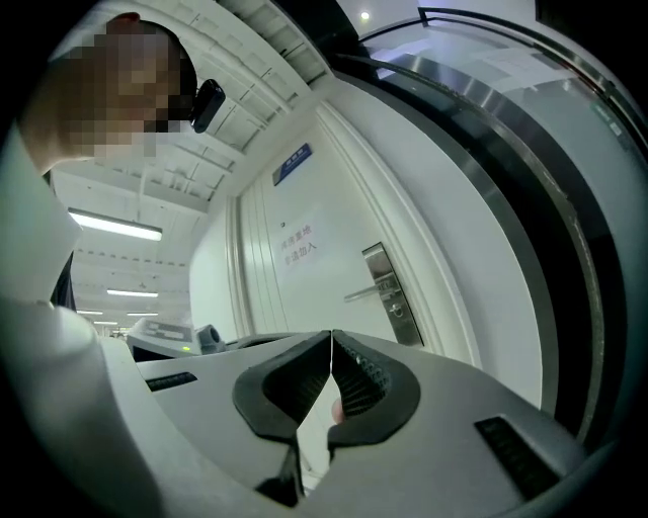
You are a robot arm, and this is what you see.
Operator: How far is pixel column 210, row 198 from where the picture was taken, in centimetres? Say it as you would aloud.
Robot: one hundred fifty-seven centimetres
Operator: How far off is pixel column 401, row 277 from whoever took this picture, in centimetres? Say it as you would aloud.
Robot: forty-one centimetres
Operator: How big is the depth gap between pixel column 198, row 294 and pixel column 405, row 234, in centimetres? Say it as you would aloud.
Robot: ninety centimetres
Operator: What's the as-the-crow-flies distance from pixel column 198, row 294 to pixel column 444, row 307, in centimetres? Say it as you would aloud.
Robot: one hundred eighty-nine centimetres
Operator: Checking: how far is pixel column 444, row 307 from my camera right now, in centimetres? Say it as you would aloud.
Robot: thirty centimetres
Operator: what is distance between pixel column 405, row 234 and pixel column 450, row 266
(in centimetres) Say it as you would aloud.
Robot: fourteen centimetres
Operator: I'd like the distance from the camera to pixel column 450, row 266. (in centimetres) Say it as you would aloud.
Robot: thirty-two centimetres
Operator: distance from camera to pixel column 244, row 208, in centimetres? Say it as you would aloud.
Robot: one hundred centimetres
